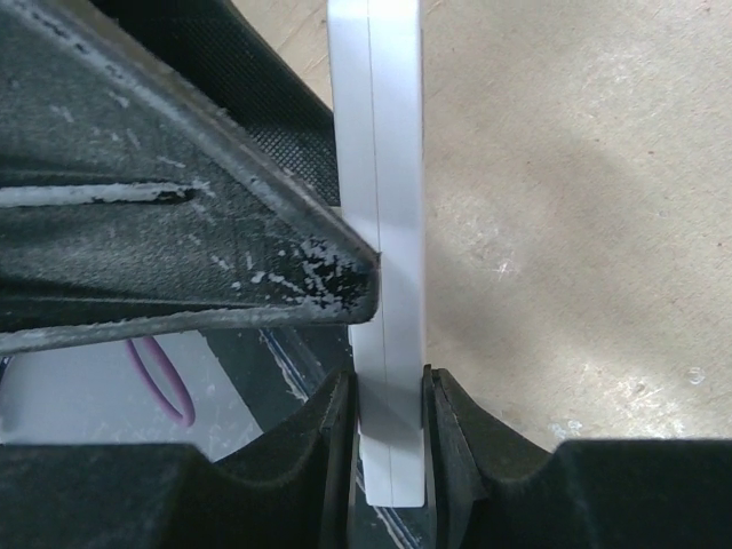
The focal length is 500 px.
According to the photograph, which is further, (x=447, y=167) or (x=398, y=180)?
(x=447, y=167)

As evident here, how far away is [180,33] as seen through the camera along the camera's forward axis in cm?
14.0

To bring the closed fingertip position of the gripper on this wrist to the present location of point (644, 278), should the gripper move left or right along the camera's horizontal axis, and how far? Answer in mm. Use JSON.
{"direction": "right", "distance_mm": 96}

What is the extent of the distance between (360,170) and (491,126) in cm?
11.9

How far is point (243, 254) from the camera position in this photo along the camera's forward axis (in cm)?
7.9

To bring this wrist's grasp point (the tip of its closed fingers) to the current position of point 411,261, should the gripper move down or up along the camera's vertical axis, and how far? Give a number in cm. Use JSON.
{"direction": "up", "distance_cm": 3.1}

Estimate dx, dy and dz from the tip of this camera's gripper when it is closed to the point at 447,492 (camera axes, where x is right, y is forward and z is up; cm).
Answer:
(0.7, -5.5, -1.3)

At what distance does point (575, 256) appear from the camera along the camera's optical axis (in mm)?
193

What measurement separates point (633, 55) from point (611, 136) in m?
0.03

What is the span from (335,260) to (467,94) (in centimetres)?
16.2

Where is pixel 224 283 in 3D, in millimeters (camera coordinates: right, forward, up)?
(-22, 81, -1)

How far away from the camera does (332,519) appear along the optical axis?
0.09 metres

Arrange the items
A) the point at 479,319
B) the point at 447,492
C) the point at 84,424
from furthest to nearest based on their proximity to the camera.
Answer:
1. the point at 84,424
2. the point at 479,319
3. the point at 447,492

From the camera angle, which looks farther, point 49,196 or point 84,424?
point 84,424

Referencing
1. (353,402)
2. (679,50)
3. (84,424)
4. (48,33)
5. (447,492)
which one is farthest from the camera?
(84,424)

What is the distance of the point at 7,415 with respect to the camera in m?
0.57

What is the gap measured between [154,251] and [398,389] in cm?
7.9

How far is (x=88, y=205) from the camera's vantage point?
0.250 ft

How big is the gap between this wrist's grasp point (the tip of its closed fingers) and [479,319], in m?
0.09

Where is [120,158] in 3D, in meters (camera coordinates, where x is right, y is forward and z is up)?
(-0.035, 0.074, 0.017)

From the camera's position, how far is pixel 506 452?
78 mm

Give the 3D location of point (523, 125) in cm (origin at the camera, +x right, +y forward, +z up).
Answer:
(6.5, 20.1, 6.1)

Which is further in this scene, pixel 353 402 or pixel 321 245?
pixel 353 402

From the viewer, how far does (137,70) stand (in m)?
0.07

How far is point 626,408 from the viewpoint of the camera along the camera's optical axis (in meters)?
0.19

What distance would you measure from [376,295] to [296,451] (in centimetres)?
2.9

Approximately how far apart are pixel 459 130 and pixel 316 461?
0.578 ft
